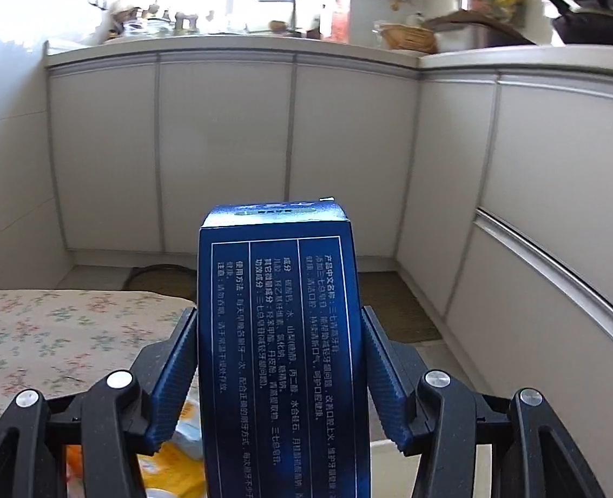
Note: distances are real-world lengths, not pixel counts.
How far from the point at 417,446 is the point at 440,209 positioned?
89.7 cm

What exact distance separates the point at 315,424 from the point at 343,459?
0.052 ft

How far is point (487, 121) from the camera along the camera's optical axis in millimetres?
637

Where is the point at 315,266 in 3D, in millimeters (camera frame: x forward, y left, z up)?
(113, -3, -6)

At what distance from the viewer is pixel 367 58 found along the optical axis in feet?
2.82

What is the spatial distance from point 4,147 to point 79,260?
55.7cm

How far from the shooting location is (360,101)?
0.93 meters

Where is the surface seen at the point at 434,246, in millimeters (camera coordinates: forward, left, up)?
(909, -367, 5)

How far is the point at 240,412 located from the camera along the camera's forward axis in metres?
0.10

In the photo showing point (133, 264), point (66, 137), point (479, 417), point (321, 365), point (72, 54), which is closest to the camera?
point (479, 417)

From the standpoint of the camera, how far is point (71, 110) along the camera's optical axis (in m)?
0.79

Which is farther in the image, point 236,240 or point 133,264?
point 133,264

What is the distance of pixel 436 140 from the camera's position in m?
0.87

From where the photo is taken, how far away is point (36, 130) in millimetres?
730

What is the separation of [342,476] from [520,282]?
62.5cm

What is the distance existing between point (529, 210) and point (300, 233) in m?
0.60

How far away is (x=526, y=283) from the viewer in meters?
0.54

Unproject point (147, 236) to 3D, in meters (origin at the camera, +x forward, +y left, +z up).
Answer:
(1.023, 0.526, 0.038)

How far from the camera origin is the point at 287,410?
9.7 centimetres

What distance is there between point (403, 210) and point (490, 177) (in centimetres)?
46.3

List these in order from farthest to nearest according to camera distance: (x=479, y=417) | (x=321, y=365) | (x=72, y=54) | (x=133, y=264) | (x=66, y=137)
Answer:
1. (x=133, y=264)
2. (x=66, y=137)
3. (x=72, y=54)
4. (x=321, y=365)
5. (x=479, y=417)

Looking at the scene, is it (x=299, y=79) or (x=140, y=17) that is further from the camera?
(x=140, y=17)
